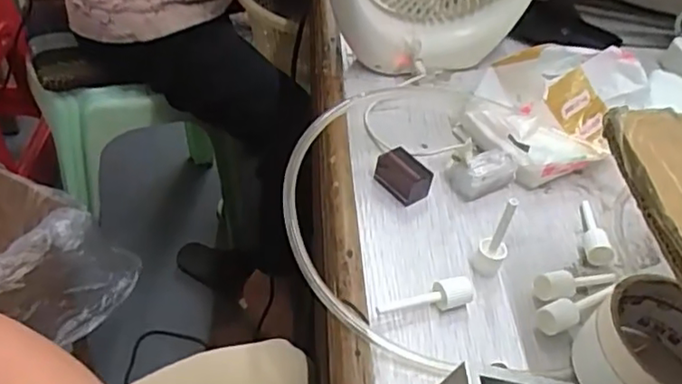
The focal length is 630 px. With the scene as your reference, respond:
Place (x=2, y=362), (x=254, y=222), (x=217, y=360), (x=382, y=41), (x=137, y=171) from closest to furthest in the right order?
(x=2, y=362), (x=217, y=360), (x=382, y=41), (x=254, y=222), (x=137, y=171)

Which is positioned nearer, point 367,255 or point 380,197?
point 367,255

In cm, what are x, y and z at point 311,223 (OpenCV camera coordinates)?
(-2.7, 2.8, 57.3)

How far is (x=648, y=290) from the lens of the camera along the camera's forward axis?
0.39 m

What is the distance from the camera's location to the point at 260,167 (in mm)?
1021

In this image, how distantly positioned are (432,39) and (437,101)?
2.84 inches

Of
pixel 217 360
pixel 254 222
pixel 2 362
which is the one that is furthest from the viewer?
pixel 254 222

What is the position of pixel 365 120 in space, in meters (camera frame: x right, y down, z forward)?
(0.022, -0.063, 0.549)

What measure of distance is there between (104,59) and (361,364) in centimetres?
77.2

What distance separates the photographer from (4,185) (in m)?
0.82

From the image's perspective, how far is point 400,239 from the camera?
0.45 m

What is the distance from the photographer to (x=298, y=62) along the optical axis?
995mm

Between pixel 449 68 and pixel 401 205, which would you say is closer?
pixel 401 205

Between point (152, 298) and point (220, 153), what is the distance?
1.189 ft

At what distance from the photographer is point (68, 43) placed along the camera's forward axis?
1.05m

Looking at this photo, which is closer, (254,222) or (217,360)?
(217,360)

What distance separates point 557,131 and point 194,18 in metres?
0.60

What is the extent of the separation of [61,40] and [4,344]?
89.7 cm

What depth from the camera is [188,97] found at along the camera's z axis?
0.96 metres

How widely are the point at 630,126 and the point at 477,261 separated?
0.15 m

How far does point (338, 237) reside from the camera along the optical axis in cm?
43.4

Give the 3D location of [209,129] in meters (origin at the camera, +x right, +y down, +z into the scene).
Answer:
(-0.207, -0.099, 0.993)

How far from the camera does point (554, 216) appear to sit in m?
0.49
